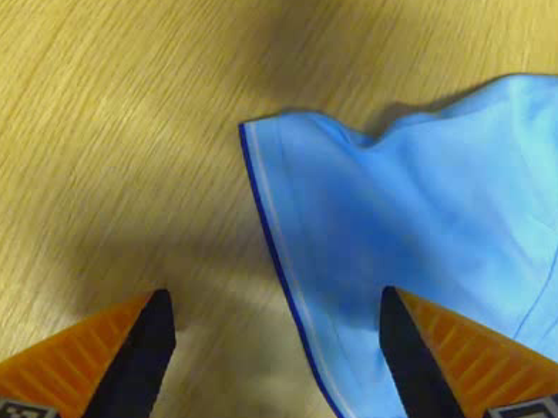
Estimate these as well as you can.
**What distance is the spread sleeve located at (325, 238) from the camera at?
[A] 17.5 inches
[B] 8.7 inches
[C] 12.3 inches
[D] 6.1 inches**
D

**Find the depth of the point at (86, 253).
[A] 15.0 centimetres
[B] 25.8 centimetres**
A

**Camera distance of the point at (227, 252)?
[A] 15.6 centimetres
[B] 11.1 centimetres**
A

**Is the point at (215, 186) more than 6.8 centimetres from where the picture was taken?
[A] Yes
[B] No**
A

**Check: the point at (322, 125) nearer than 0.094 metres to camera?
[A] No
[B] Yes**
A

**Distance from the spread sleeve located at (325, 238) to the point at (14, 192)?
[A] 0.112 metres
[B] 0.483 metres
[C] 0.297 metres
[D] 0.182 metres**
A

